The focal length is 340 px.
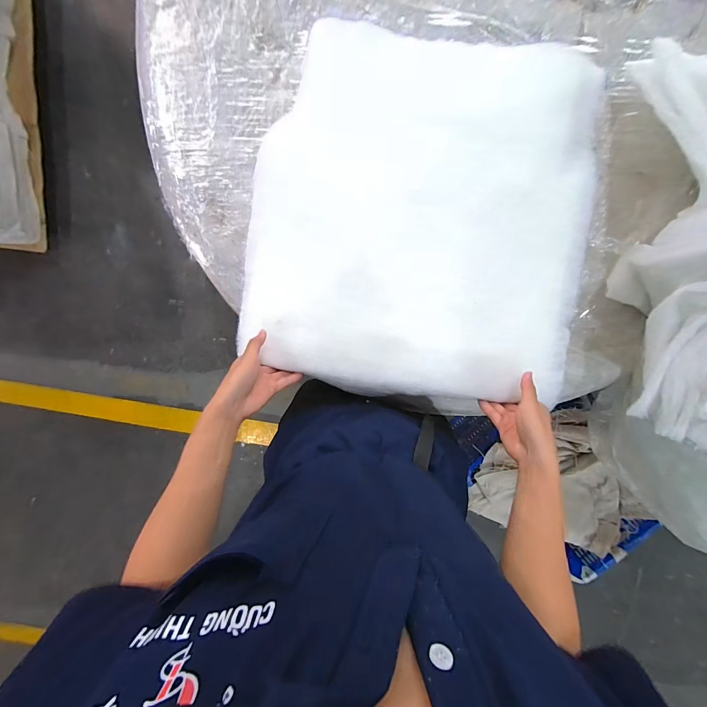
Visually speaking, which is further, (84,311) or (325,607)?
(84,311)

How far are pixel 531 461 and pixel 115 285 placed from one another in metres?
1.660

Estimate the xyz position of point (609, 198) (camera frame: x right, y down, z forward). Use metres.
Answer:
(0.447, -0.269, 0.588)

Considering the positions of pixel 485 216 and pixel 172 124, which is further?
pixel 172 124

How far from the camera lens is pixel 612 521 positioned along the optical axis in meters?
1.162

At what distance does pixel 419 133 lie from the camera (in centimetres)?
48.8

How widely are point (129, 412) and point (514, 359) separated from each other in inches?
64.33

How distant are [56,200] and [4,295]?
1.550 ft

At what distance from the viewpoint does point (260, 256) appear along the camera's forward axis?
54.1 centimetres

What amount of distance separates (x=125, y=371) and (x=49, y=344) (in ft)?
1.072

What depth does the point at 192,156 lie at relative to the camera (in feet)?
1.993

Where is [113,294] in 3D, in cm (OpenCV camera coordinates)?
(-101.7, -24.5, 145.2)

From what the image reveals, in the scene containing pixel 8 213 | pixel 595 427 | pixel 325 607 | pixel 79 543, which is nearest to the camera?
pixel 325 607

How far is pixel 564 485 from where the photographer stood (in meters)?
1.189

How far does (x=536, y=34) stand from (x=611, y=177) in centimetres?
25.8

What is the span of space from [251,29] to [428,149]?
374 mm

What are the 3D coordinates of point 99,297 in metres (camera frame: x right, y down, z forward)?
(-1.082, -0.235, 1.460)

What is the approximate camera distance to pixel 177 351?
59.26 inches

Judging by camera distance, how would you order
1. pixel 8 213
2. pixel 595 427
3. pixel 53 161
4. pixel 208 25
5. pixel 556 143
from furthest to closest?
pixel 53 161
pixel 8 213
pixel 595 427
pixel 208 25
pixel 556 143

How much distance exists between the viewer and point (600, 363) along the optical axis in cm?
62.9

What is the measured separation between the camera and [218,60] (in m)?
0.580

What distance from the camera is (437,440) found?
51.4 cm
